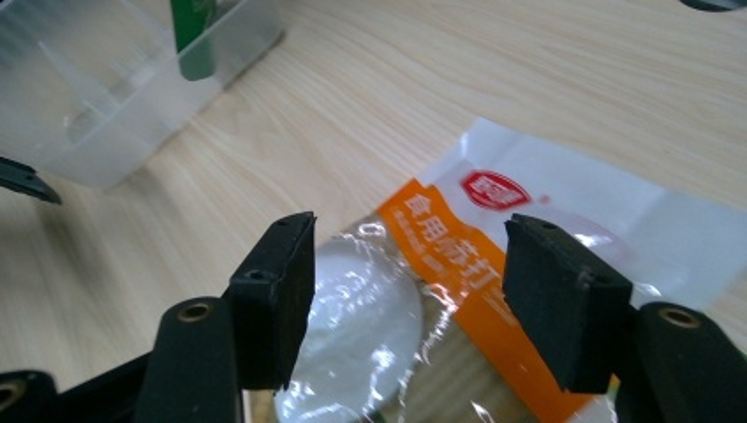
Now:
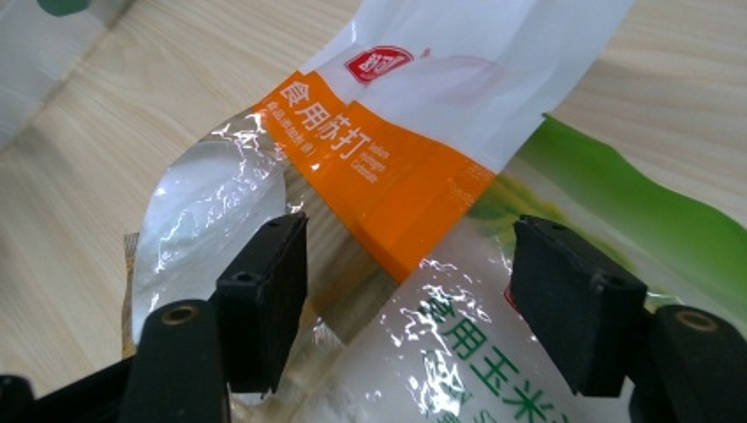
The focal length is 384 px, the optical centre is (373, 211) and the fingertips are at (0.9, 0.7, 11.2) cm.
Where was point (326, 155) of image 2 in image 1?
[456, 280]
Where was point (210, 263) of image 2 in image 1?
[354, 363]
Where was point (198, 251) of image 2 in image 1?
[337, 345]
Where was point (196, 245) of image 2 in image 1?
[332, 338]
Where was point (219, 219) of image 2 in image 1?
[352, 315]
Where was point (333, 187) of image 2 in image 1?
[469, 316]
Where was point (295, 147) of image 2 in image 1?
[416, 255]
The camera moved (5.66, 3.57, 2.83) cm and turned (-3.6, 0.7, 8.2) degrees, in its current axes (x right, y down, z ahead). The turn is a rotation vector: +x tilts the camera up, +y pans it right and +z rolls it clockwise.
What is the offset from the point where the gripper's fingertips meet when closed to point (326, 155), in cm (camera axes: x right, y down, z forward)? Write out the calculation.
In image 1: (456, 280)
Lens distortion: small
With the camera's turn undone = (456, 280) rotated by (3.6, -0.7, -8.2) degrees = (458, 243)
Parallax in x = 458 - 326 = 132 px
Pixels from centre = 458 - 373 = 85 px
Depth = (focal length * move right - pixels from centre * move ahead) / parallax = (384 * 5.66 - 85 * 2.83) / 132 = (2173.44 - 240.55) / 132 = 1932.89 / 132 = 14.6 cm
Right of the camera = (x - centre x) * depth / focal length = (326 - 373) * 14.6 / 384 = -1.8 cm
Down from the camera = (y - centre y) * depth / focal length = (155 - 211) * 14.6 / 384 = -2.1 cm
From the fingertips = (right, down, depth) - fingertips = (-1.8, -2.1, 14.6) - (0.9, 0.7, 11.2) = (-2.7, -2.8, 3.4) cm
Is that point where the fingertips would close? no
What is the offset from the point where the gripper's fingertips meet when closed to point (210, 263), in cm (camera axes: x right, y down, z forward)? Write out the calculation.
In image 1: (354, 363)
Lens distortion: small
With the camera's turn undone = (354, 363) rotated by (3.6, -0.7, -8.2) degrees = (369, 337)
Parallax in x = 369 - 210 = 159 px
Pixels from centre = 369 - 373 = -4 px
Depth = (focal length * move right - pixels from centre * move ahead) / parallax = (384 * 5.66 - (-4) * 2.83) / 159 = (2173.44 - (-11.32)) / 159 = 2184.76 / 159 = 13.7 cm
Right of the camera = (x - centre x) * depth / focal length = (210 - 373) * 13.7 / 384 = -5.8 cm
Down from the camera = (y - centre y) * depth / focal length = (263 - 211) * 13.7 / 384 = 1.9 cm
From the fingertips = (right, down, depth) - fingertips = (-5.8, 1.9, 13.7) - (0.9, 0.7, 11.2) = (-6.7, 1.2, 2.5) cm
Is that point where the fingertips would close? no
